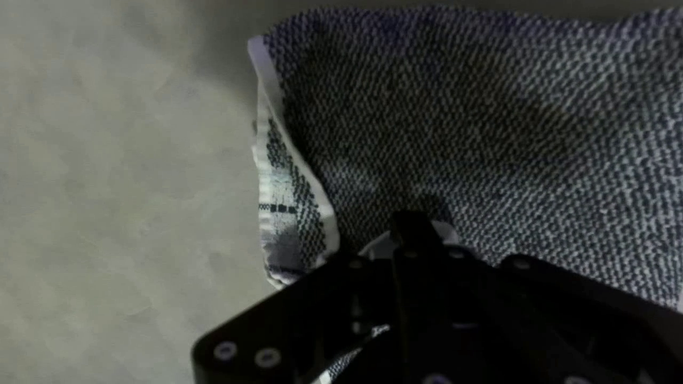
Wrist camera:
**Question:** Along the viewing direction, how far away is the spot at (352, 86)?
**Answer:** 0.177 metres

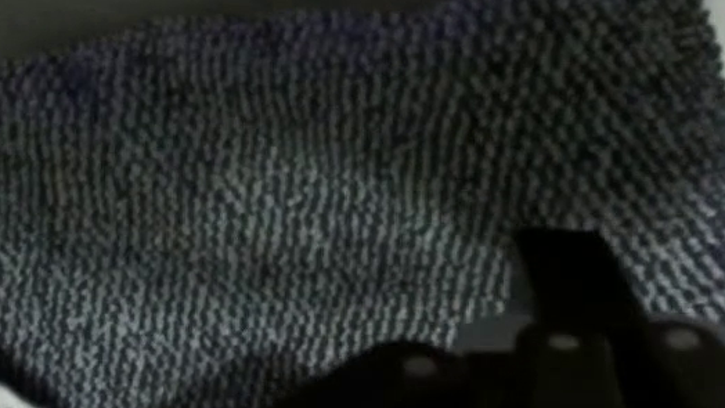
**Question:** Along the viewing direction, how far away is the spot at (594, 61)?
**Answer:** 0.183 metres

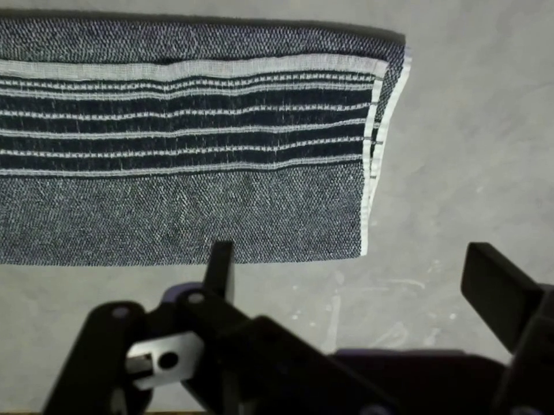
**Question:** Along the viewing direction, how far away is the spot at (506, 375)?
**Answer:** 0.078 metres

